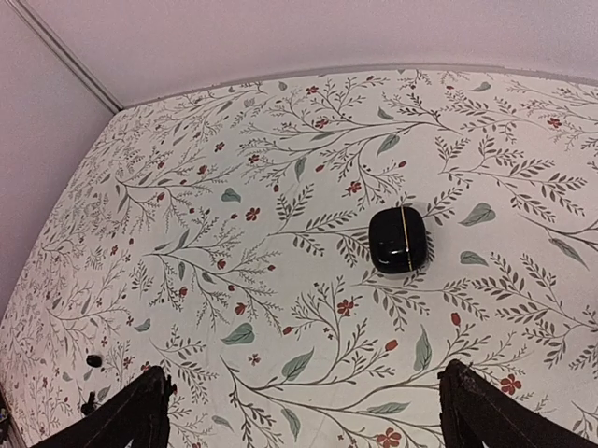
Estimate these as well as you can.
3D dist the point at (x=324, y=123) to the point at (x=524, y=165) = 22 cm
sensor-to-point at (x=524, y=165) distance = 23 cm
the point at (x=538, y=256) z-depth = 19 cm
lens-to-point at (x=324, y=123) distance = 35 cm
depth order the point at (x=343, y=45) vs the point at (x=87, y=155) - farther = The point at (x=87, y=155)
the point at (x=168, y=350) camera depth = 28 cm
the point at (x=236, y=268) observed depth = 30 cm
Distance (the point at (x=538, y=256), the point at (x=343, y=45)) = 35 cm
